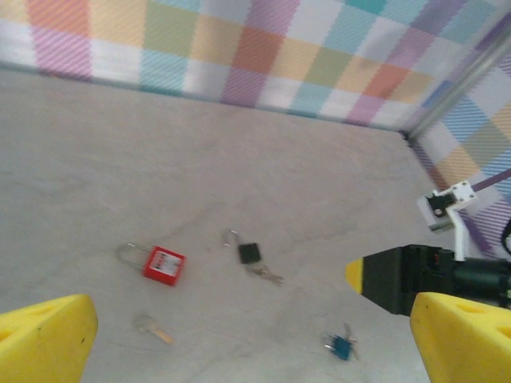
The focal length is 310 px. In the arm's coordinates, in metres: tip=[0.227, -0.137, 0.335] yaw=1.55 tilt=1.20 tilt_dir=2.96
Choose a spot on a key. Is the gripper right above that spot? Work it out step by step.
Key: pixel (152, 328)
Going straight down, the gripper lands: below the image
Error right in the image ≈ 0.001 m
Error up in the image ≈ 0.090 m
Image right, in the arm's axes = (cos(yaw), sin(yaw)) = (cos(1.55), sin(1.55)) = (0.021, 1.000)
Image up, in the arm's axes = (-sin(yaw), cos(yaw)) = (-1.000, 0.021)
Move = error right × image right + error up × image up = 0.001 × (0.021, 1.000) + 0.090 × (-1.000, 0.021) = (-0.090, 0.003) m
New position = tip + move = (0.227, -0.137) + (-0.090, 0.003) = (0.137, -0.134) m
Distance to move = √((-0.090)² + 0.003²) = 0.090 m
Lined up (within 0.02 m)? 0.090 ≥ 0.02, so no
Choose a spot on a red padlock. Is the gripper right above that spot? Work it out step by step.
Red padlock: pixel (164, 265)
Going straight down, the gripper lands: below the image
Error right in the image ≈ 0.000 m
Error up in the image ≈ 0.163 m
Image right, in the arm's axes = (cos(yaw), sin(yaw)) = (cos(1.55), sin(1.55)) = (0.021, 1.000)
Image up, in the arm's axes = (-sin(yaw), cos(yaw)) = (-1.000, 0.021)
Move = error right × image right + error up × image up = 0.000 × (0.021, 1.000) + 0.163 × (-1.000, 0.021) = (-0.163, 0.003) m
New position = tip + move = (0.227, -0.137) + (-0.163, 0.003) = (0.064, -0.134) m
Distance to move = √((-0.163)² + 0.003²) = 0.163 m
Lined up (within 0.02 m)? 0.163 ≥ 0.02, so no
